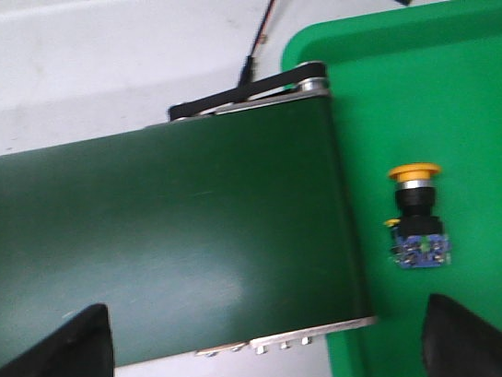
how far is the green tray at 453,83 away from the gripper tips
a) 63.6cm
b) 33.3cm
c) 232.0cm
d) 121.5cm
b
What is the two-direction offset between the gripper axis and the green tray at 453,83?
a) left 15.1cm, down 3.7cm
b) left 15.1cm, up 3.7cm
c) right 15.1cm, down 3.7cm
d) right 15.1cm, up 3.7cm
d
